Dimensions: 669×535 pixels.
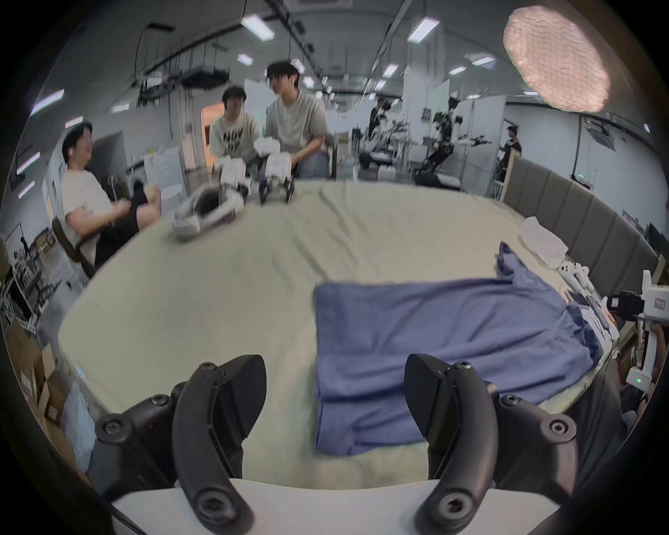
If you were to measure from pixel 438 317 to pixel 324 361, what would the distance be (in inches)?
7.85

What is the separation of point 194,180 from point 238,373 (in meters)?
6.09

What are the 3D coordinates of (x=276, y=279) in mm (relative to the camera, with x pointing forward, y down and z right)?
(369, 21, -112)

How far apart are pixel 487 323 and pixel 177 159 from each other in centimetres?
298.0

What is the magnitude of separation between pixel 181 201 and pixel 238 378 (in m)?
1.98

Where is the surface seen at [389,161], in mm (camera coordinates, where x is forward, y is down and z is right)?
(3479, -2117, 1088)

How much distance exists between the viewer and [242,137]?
1.41m

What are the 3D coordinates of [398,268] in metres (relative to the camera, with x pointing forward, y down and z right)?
(0.402, 0.000, 0.133)

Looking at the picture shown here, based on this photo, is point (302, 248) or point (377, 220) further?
point (377, 220)

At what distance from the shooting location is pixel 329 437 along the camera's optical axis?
6.13 inches

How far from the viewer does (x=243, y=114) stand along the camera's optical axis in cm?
128.3

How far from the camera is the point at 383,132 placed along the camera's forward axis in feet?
10.83

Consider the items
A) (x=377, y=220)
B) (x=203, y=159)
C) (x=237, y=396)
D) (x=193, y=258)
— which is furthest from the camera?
(x=203, y=159)

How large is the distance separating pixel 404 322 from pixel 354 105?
24.118ft

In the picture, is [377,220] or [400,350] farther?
[377,220]

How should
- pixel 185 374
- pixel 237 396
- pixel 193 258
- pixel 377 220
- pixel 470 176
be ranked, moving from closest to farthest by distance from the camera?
pixel 237 396
pixel 185 374
pixel 193 258
pixel 377 220
pixel 470 176

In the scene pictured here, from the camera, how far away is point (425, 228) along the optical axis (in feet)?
1.84

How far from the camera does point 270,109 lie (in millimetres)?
1071

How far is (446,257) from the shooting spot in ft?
1.45

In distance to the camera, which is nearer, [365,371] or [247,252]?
[365,371]

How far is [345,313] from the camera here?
302 mm

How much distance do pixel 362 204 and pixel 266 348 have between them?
1.954ft

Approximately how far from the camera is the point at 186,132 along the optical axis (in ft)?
14.34
